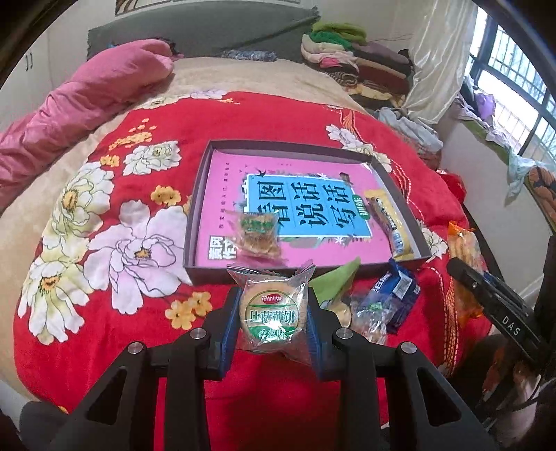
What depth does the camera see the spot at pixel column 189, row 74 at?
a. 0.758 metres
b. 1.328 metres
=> a
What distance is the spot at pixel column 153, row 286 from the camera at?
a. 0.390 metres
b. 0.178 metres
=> b
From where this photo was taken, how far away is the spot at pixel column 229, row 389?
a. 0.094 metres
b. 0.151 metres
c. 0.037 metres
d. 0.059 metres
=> b
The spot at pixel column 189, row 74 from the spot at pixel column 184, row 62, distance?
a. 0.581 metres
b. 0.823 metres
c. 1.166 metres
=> a
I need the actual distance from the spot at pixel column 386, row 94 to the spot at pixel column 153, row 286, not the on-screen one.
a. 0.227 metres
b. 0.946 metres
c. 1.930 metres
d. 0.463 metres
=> c
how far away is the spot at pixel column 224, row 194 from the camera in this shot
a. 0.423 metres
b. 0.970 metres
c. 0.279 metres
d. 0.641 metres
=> c
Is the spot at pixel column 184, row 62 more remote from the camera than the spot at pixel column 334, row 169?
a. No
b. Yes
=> b
